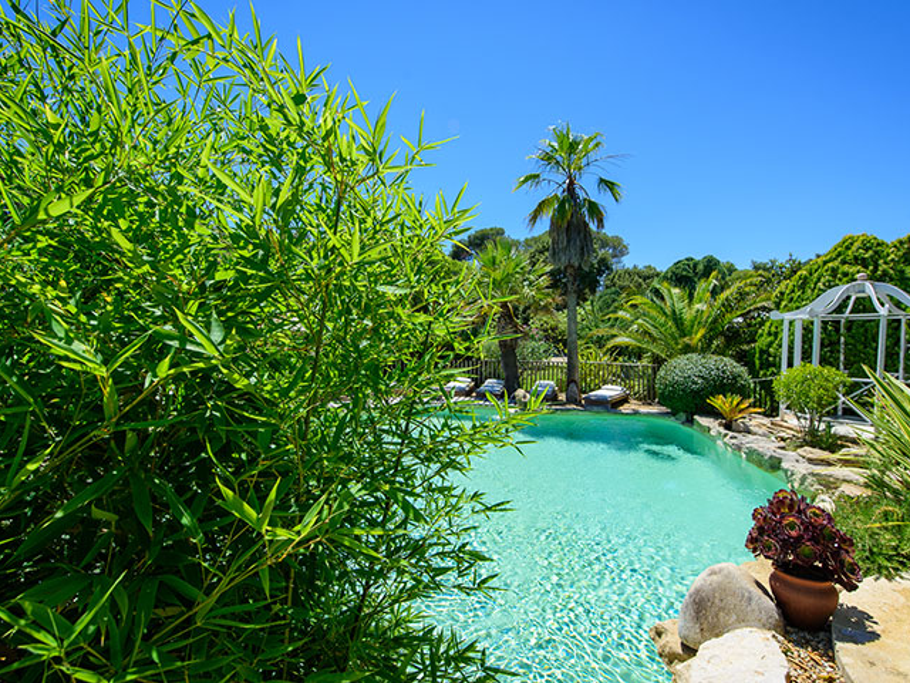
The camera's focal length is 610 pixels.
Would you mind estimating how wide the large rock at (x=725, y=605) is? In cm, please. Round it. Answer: Measured across, the large rock at (x=725, y=605) comes to 58 cm.
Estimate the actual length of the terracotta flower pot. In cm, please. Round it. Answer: At its longest, the terracotta flower pot measures roughly 43 cm.
